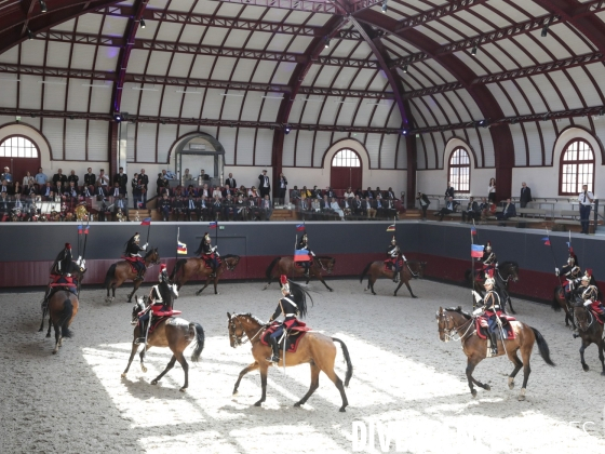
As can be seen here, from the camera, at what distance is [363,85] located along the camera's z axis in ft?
122

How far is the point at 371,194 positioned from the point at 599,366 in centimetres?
2407

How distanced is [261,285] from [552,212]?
11.3 meters

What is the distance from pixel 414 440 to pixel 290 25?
24856 mm

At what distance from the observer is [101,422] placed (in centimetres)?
951

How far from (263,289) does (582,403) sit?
13792 mm

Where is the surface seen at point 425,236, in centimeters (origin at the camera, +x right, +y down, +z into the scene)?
(514, 39, 2758)

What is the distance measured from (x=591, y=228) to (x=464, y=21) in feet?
38.4

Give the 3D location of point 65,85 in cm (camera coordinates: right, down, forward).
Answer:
(-1148, -683, 3202)

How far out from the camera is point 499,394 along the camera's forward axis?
36.8 ft

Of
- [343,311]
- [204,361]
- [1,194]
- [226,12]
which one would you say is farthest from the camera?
[226,12]

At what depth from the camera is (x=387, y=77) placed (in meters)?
35.8

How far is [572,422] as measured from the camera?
9781mm

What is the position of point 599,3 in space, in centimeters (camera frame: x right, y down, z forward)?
(983, -740, 2175)

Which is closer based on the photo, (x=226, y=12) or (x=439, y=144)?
(x=226, y=12)

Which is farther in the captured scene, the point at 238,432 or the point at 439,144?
the point at 439,144

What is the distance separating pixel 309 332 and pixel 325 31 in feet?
76.5

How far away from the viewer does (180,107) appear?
34878 mm

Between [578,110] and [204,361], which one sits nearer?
[204,361]

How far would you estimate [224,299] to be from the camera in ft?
68.0

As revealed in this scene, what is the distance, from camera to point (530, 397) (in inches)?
435

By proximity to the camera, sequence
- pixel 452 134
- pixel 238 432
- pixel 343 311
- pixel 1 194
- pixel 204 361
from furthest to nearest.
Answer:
pixel 452 134
pixel 1 194
pixel 343 311
pixel 204 361
pixel 238 432

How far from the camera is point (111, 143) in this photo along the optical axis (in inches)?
1340
